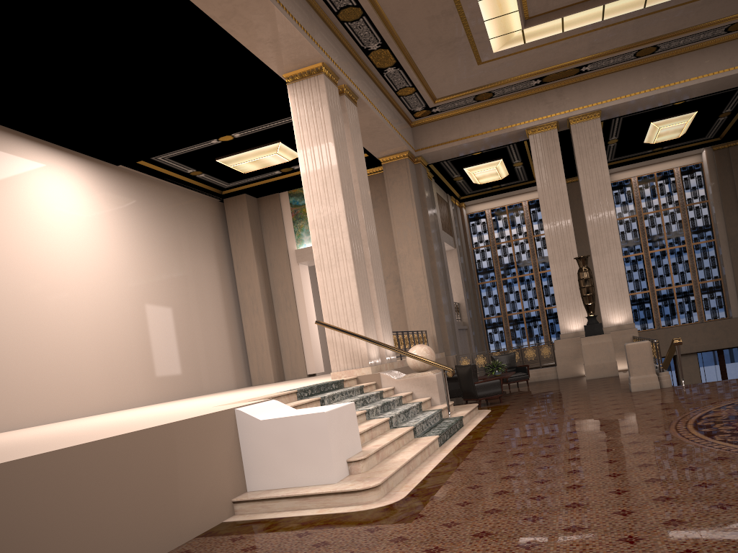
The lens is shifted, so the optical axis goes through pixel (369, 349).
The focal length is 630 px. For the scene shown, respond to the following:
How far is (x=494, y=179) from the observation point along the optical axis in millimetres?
20459

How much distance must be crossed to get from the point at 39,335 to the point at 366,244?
20.1 ft

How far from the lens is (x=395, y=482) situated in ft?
19.7

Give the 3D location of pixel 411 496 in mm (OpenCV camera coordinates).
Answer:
(364, 1271, 5480)

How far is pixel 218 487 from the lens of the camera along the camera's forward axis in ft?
18.6

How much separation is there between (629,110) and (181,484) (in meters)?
15.1

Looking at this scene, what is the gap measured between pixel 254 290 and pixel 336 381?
28.3ft

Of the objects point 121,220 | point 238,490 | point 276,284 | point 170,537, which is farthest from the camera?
point 276,284

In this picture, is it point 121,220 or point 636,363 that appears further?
point 121,220

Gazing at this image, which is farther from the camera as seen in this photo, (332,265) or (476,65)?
(476,65)

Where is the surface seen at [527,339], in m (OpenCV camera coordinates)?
(5.83, -0.36, 23.39)

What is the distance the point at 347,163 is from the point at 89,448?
8.28 metres

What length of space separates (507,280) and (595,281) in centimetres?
780

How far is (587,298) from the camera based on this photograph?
47.4 feet

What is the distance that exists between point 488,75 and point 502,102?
55.6 inches

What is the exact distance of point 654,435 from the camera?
6.52m

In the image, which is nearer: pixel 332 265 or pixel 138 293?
pixel 332 265

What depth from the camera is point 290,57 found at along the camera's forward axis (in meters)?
10.5

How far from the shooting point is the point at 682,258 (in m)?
21.7

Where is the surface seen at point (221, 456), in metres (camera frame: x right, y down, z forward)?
(-1.34, 0.97, 5.78)

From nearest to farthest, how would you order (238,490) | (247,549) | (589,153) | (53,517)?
(53,517) < (247,549) < (238,490) < (589,153)

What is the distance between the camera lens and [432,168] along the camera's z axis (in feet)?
61.1

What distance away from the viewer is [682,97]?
15.5 m
